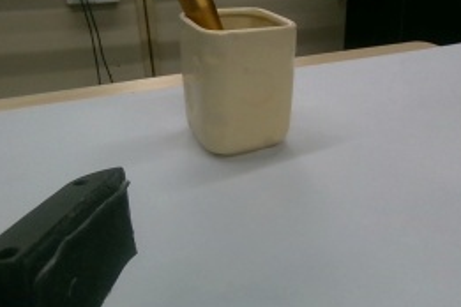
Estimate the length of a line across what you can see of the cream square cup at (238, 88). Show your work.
Physical size ≈ 13.4 cm
Edge pixels: (238, 7), (238, 152)
Size in the image = 152 - 7 = 145 px
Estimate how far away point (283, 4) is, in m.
1.72
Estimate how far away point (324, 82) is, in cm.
50.3
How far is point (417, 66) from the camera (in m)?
0.58
